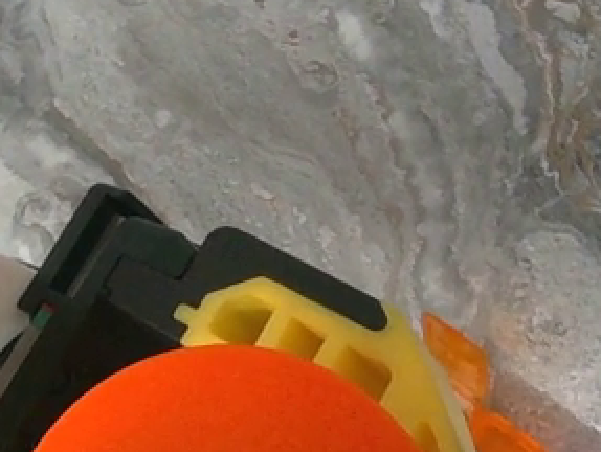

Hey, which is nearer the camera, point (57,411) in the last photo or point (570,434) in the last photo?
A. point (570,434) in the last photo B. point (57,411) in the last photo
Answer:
B.
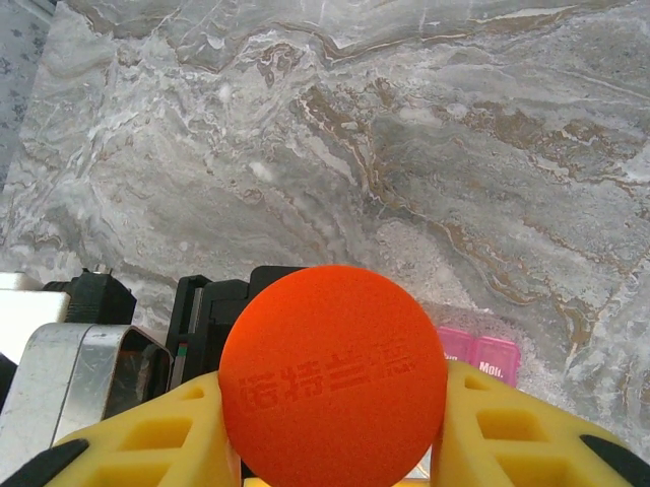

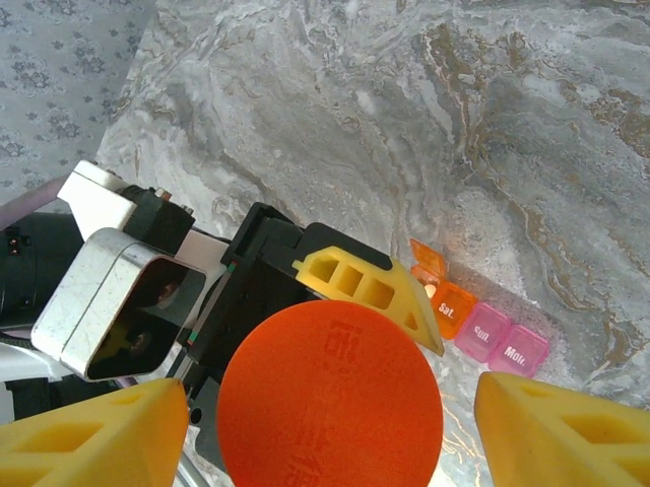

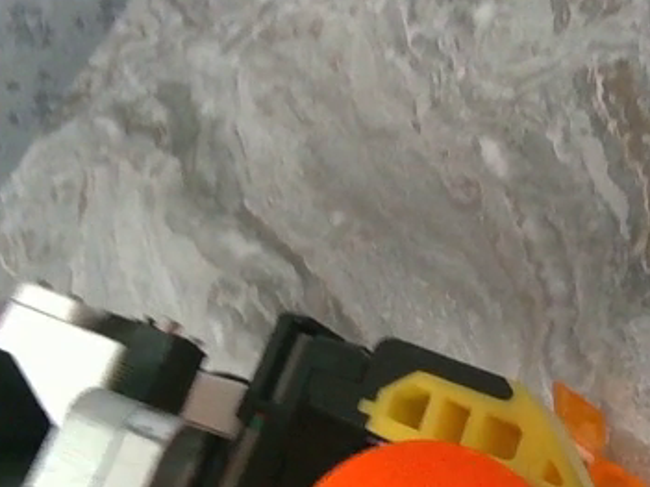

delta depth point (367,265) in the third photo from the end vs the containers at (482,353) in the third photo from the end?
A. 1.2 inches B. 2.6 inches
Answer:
B.
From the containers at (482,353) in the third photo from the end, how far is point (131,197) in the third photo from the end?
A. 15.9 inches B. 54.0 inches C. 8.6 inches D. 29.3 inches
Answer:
A.
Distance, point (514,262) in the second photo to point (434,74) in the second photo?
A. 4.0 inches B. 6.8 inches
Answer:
B.
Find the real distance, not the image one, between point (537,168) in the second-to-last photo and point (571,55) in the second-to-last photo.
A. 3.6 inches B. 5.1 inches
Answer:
A.
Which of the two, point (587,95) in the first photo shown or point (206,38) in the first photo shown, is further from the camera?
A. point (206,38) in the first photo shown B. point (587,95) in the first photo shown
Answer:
A.
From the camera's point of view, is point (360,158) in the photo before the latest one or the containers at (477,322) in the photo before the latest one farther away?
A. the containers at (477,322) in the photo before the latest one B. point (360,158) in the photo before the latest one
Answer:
B.
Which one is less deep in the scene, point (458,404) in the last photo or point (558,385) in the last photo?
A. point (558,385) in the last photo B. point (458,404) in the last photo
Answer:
B.
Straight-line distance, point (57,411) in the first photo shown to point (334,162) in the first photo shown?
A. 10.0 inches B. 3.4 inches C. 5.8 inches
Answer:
A.
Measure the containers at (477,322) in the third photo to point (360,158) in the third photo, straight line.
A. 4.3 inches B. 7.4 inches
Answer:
B.
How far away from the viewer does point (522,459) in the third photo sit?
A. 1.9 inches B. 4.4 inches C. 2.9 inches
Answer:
C.
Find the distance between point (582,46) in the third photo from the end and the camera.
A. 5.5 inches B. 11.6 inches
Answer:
B.
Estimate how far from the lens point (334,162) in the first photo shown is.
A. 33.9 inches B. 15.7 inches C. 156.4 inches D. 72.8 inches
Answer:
B.
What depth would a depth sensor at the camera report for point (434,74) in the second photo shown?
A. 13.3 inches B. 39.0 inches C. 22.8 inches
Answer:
A.
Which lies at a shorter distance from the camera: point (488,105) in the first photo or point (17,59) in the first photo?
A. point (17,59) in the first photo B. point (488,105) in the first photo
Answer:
B.
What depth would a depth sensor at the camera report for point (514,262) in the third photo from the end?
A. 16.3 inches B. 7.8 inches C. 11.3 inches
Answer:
C.
